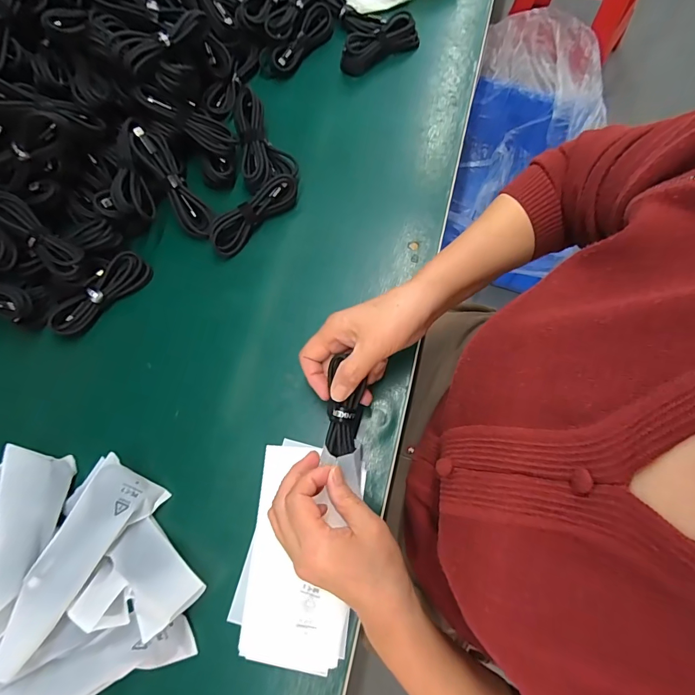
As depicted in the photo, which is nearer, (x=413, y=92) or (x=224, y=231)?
(x=224, y=231)

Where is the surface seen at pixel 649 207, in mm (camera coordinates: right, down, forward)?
(164, -76, 210)

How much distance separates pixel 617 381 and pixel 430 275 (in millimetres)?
182

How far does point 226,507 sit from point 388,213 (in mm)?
357

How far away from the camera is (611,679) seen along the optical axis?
0.507ft

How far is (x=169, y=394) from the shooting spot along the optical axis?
0.41m

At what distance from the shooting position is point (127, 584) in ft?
1.05

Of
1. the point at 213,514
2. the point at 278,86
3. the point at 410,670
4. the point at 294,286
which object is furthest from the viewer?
the point at 278,86

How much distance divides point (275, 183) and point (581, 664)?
0.47 m

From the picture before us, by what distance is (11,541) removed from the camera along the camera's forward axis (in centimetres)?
32.3

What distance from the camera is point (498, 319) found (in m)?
0.27

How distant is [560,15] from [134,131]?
1.38m

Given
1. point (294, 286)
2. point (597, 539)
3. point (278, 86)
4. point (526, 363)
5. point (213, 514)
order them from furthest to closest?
1. point (278, 86)
2. point (294, 286)
3. point (213, 514)
4. point (526, 363)
5. point (597, 539)

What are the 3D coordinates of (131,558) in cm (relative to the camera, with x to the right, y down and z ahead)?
(-18.0, 17.8, 33.6)

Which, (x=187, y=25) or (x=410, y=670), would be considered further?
(x=187, y=25)

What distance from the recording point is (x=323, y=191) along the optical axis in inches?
18.97

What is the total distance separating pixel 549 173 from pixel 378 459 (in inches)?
12.24

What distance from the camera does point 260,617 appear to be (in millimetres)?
339

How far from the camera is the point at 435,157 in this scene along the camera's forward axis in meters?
0.49

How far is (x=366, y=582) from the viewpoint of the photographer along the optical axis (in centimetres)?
26.7

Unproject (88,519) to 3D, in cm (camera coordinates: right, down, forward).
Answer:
(-21.4, 14.4, 33.7)

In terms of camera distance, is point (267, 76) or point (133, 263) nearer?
point (133, 263)

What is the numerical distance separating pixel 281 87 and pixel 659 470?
567 millimetres
